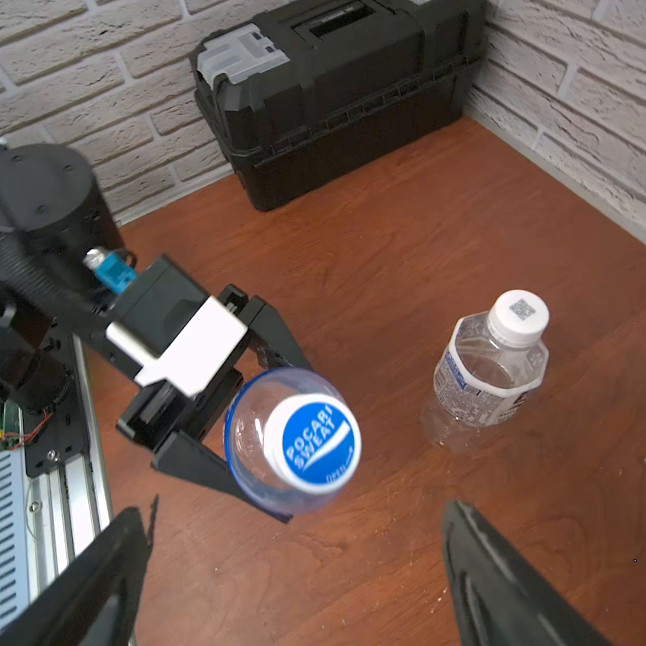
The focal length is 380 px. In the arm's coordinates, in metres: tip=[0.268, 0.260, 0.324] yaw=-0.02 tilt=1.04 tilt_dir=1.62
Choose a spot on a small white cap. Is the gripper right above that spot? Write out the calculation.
Small white cap: pixel (520, 314)
Going straight down, the gripper lands at: (338, 563)
Gap right in the picture ≈ 0.120 m
Gap up in the picture ≈ 0.113 m
Picture right, in the arm's axes = (cos(yaw), sin(yaw)) = (cos(-0.02), sin(-0.02)) = (1.000, -0.020)
Picture up, in the arm's axes = (-sin(yaw), cos(yaw)) = (0.020, 1.000)
Move = gap right * picture right + gap up * picture up = 0.120 * (1.000, -0.020) + 0.113 * (0.020, 1.000) = (0.122, 0.111) m
Goal = tip + move = (0.268, 0.260) + (0.122, 0.111) = (0.390, 0.371) m
Distance to move = sqrt(0.122^2 + 0.111^2) = 0.165 m
Lined up (within 0.02 m)? 0.165 >= 0.02, so no
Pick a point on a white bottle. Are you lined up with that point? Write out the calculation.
White bottle: pixel (490, 369)
Going straight down, the gripper lands at: (338, 563)
Gap right in the picture ≈ 0.111 m
Gap up in the picture ≈ 0.099 m
Picture right, in the arm's axes = (cos(yaw), sin(yaw)) = (cos(-0.02), sin(-0.02)) = (1.000, -0.020)
Picture up, in the arm's axes = (-sin(yaw), cos(yaw)) = (0.020, 1.000)
Move = gap right * picture right + gap up * picture up = 0.111 * (1.000, -0.020) + 0.099 * (0.020, 1.000) = (0.113, 0.097) m
Goal = tip + move = (0.268, 0.260) + (0.113, 0.097) = (0.381, 0.357) m
Distance to move = sqrt(0.113^2 + 0.097^2) = 0.149 m
Lined up (within 0.02 m)? 0.149 >= 0.02, so no
